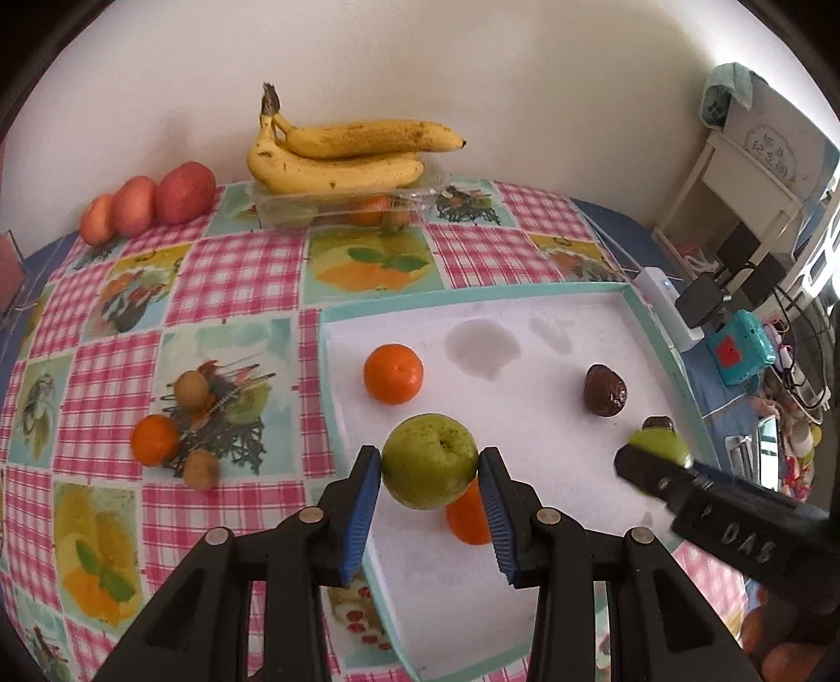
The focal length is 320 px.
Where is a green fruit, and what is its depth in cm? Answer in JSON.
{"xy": [430, 455], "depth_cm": 10.4}
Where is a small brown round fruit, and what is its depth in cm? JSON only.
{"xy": [202, 465], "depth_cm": 14.6}
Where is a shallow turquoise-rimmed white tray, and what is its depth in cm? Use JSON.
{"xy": [505, 356], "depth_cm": 23.4}
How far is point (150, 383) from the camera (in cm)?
17.7
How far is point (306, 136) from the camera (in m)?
0.23
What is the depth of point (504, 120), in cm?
32.9
